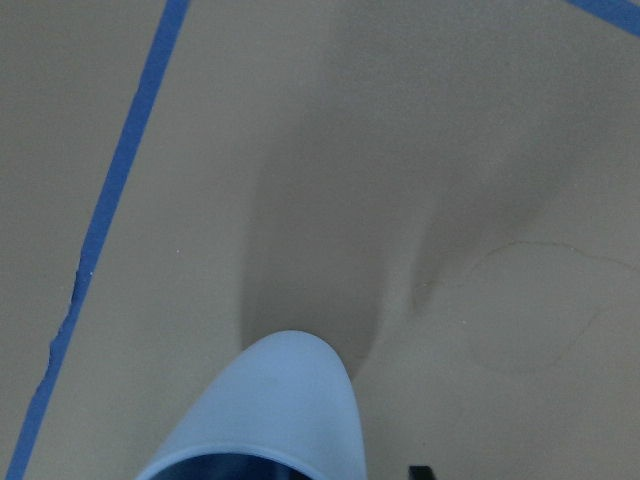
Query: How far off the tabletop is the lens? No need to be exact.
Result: The camera is at 21 cm.
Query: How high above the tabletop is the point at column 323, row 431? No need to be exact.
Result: It's 9 cm up.
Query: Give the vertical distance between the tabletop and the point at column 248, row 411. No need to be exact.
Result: Its height is 9 cm.
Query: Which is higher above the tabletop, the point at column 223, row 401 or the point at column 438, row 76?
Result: It's the point at column 223, row 401.
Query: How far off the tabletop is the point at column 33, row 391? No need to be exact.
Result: It's 0 cm up.
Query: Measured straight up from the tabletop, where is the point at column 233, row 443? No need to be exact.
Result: Its height is 11 cm.
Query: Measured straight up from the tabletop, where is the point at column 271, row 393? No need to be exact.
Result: Its height is 8 cm.
